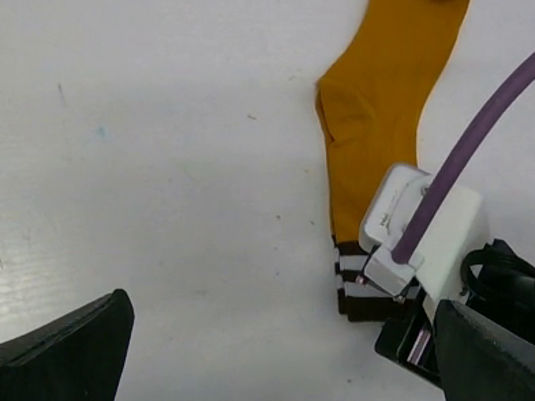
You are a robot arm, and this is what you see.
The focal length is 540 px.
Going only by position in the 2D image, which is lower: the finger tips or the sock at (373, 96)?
the finger tips
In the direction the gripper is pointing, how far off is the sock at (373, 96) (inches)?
11.0
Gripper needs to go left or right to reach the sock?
right
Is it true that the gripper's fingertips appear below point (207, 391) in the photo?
no
